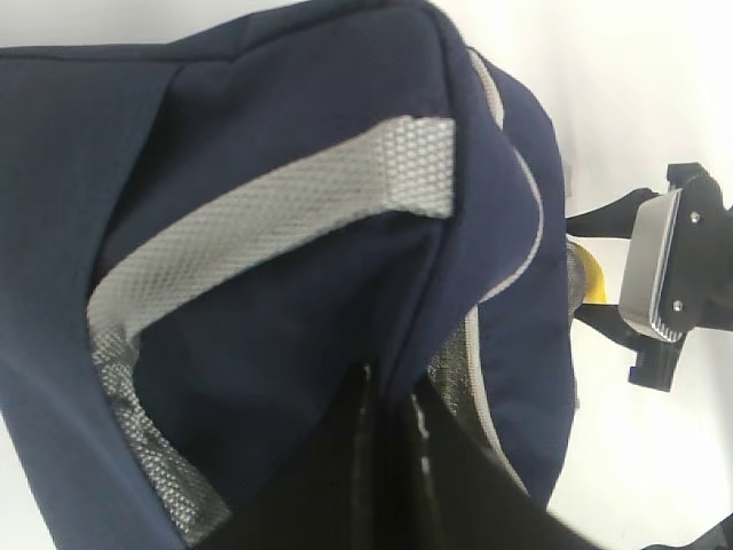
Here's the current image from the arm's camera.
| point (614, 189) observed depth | 41.1 cm. |
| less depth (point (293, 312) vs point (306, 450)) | Point (306, 450). |
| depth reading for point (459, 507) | 6.9 cm. |
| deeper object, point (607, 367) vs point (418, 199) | Point (607, 367). |
